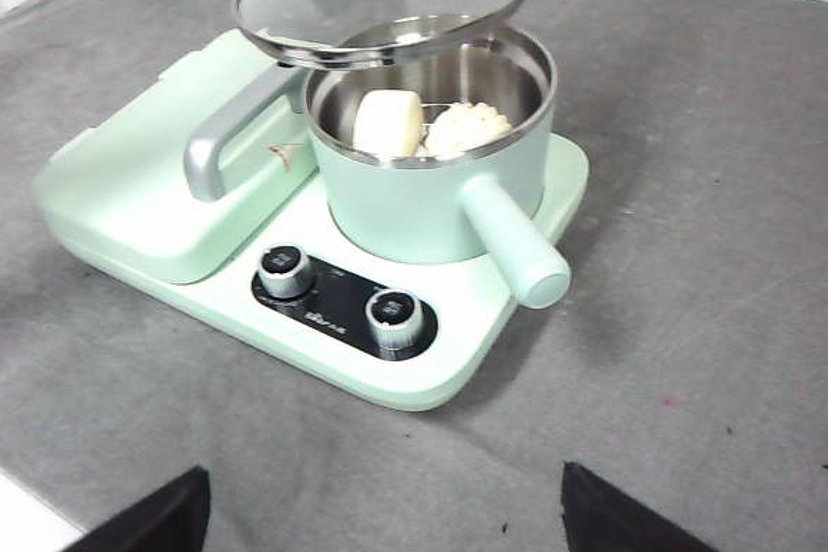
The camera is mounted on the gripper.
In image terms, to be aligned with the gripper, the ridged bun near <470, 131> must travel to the left.
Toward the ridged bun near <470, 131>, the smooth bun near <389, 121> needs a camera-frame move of 5.1 cm to the right, 0.8 cm down and 0.5 cm back.
